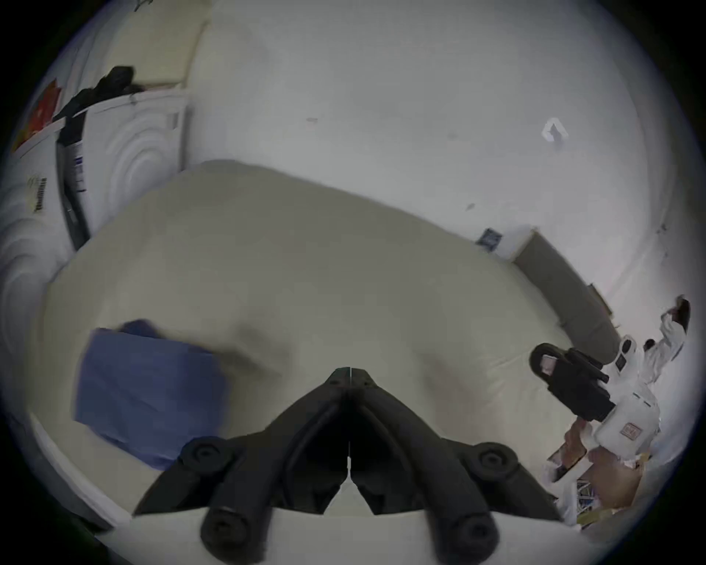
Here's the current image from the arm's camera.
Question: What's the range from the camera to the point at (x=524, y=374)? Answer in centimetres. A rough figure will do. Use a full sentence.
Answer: Seen from the camera, the point at (x=524, y=374) lies at a depth of 42 centimetres.

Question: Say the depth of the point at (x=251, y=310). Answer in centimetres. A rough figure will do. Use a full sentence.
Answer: Along the camera's viewing axis, the point at (x=251, y=310) is 31 centimetres out.

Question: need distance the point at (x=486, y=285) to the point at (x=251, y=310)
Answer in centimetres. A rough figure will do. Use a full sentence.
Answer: The distance from the point at (x=486, y=285) to the point at (x=251, y=310) is 81 centimetres.

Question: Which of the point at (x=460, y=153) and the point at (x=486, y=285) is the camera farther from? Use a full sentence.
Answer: As for the point at (x=460, y=153) and the point at (x=486, y=285), the farther away is the point at (x=460, y=153).

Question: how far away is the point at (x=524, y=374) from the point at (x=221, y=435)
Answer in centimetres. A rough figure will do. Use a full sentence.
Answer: The 3D distance between the point at (x=221, y=435) and the point at (x=524, y=374) comes to 69 centimetres.

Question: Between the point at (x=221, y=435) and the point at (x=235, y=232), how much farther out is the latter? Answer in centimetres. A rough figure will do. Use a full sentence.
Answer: Seen from the camera, the point at (x=235, y=232) lies further off than the point at (x=221, y=435) by about 26 centimetres.

